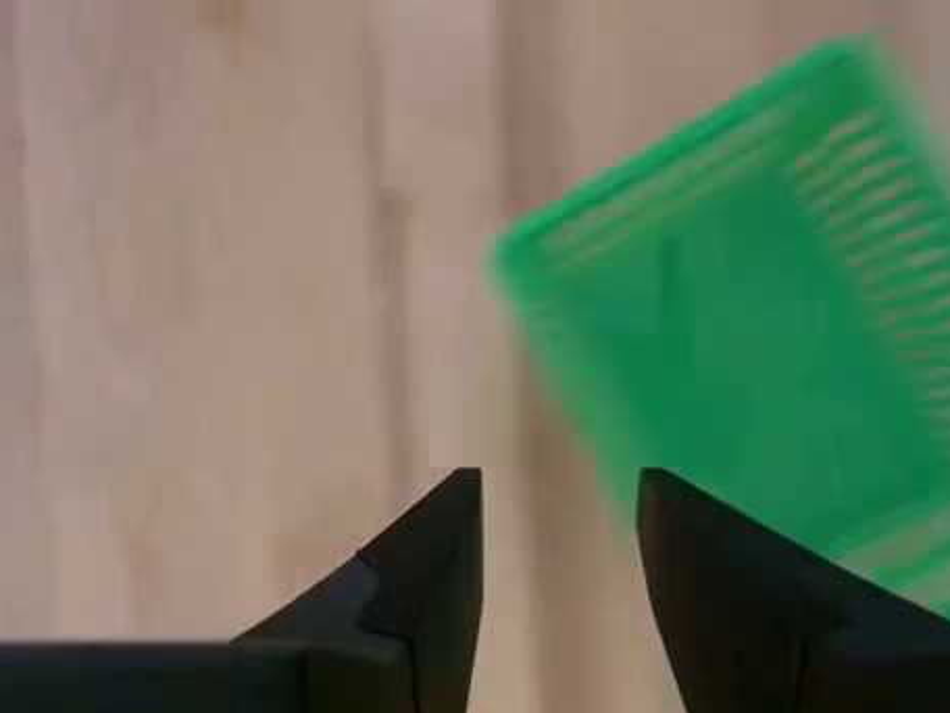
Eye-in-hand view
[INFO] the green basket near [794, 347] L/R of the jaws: Right.
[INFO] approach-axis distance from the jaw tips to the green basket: 0.120 metres.
